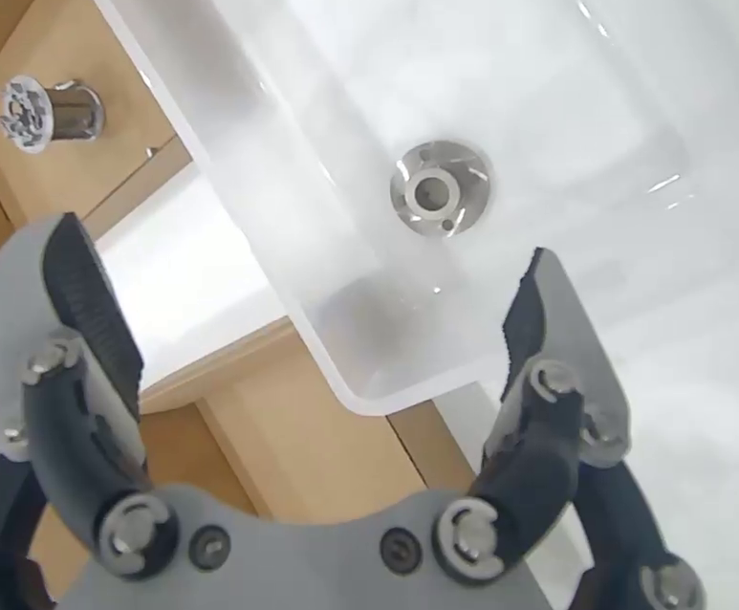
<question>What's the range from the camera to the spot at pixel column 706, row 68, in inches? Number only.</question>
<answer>8.6</answer>
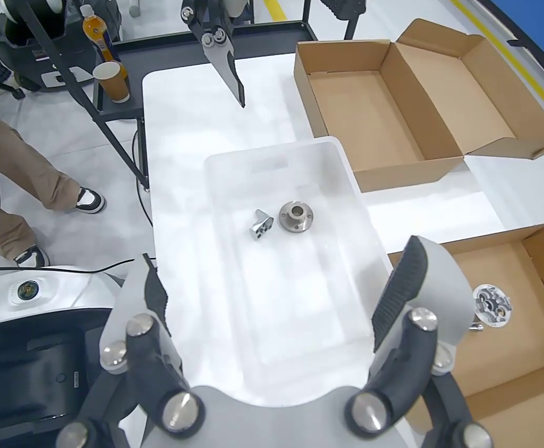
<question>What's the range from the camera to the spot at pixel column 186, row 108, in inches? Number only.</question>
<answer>19.6</answer>
